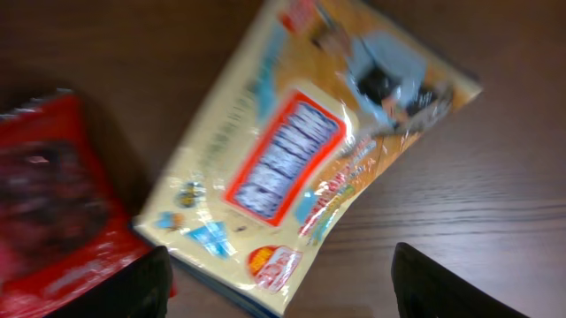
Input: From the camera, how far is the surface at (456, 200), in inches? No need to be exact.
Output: Looks like 9 inches.
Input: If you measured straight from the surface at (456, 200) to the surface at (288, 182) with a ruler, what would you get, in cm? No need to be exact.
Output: The distance is about 14 centimetres.
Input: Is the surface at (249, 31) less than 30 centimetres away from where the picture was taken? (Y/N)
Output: Y
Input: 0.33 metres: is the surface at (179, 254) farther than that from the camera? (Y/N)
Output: N
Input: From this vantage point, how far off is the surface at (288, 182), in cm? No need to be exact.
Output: Around 18 centimetres.
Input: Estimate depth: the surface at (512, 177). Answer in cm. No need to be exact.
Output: 21 centimetres, roughly.
